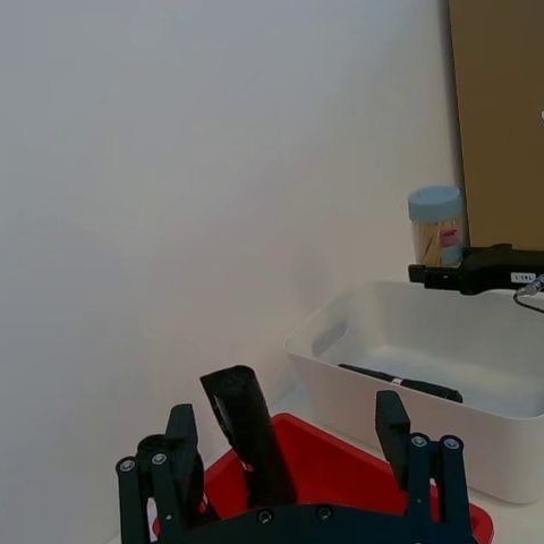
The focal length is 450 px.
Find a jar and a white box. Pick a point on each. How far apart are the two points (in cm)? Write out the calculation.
Jar: at (435, 206), depth ~ 43.0 cm
White box: at (518, 365), depth ~ 55.1 cm
Gap in the image plane ~ 23.5 cm
Depth gap = 55.1 - 43.0 = 12.1 cm
Total distance = sqrt(gap in the image plane**2 + depth gap**2) = sqrt(23.5**2 + 12.1**2) = 26.4 cm
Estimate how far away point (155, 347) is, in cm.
50.2
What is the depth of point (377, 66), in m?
0.698
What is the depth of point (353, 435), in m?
0.523
